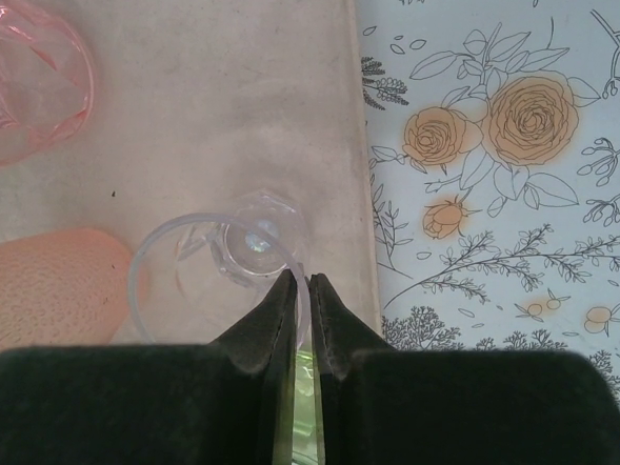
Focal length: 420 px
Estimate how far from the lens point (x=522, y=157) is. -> 18.4cm
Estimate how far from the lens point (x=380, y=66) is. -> 17.9cm
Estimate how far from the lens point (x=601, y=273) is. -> 19.7cm
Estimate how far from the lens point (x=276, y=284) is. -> 12.9cm
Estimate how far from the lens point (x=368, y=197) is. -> 19.3cm
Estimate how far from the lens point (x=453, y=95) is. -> 18.0cm
